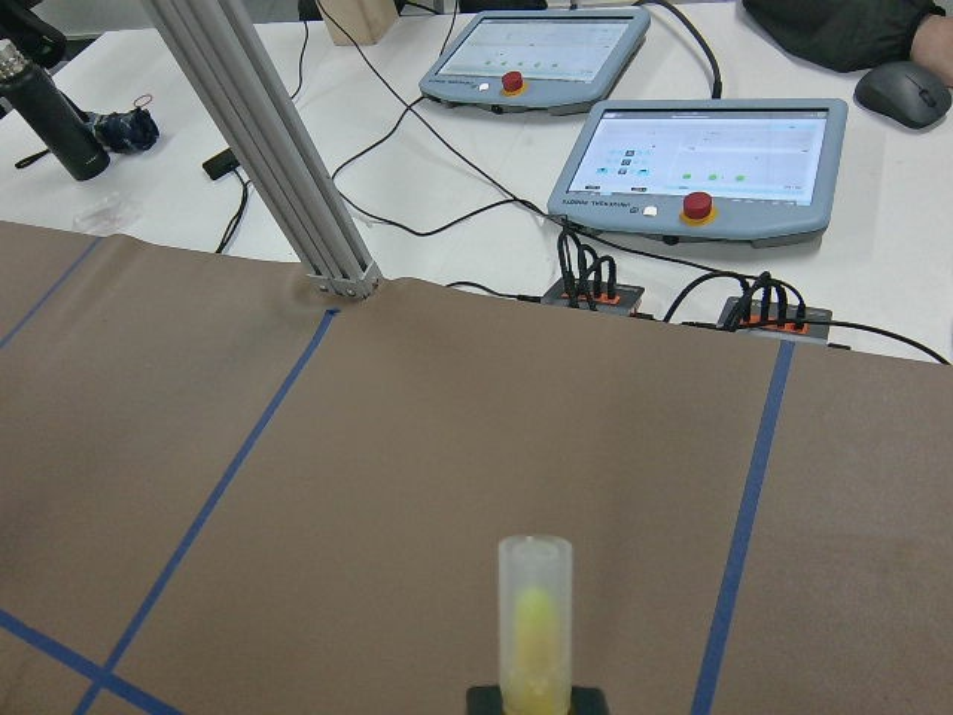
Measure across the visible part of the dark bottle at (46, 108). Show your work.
True size: about 6.9 cm
Edges: (29, 124), (61, 96)
Size in pixels = sqrt((61 - 29)^2 + (124 - 96)^2) = 43 px
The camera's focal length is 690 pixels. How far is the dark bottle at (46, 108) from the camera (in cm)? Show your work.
Distance = focal length * true size / size in pixels = 690 * 6.9 / 43 = 110.7 cm
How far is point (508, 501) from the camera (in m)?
0.501
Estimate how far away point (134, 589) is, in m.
0.536
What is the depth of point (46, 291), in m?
0.818
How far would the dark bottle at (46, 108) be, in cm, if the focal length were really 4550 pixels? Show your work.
Distance = focal length * true size / size in pixels = 4550 * 6.9 / 43 = 730.1 cm
